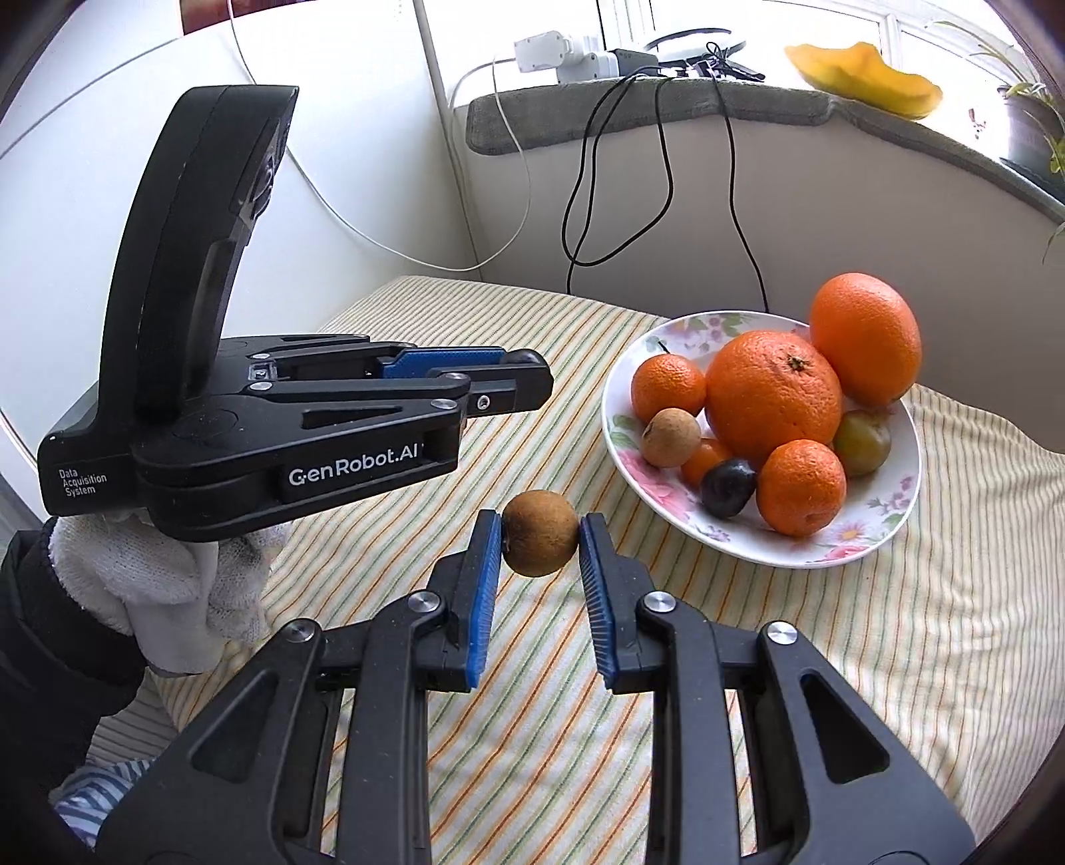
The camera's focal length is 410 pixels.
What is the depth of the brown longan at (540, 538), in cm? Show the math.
Real size: about 2.6 cm
Edge pixels: (540, 490), (540, 577)
Apparent size = 577 - 490 = 87 px
Distance = focal length * real size / apparent size = 410 * 2.6 / 87 = 12.3 cm
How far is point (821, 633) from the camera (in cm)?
12.6
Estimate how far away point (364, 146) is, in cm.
36.6
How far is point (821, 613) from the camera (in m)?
0.132
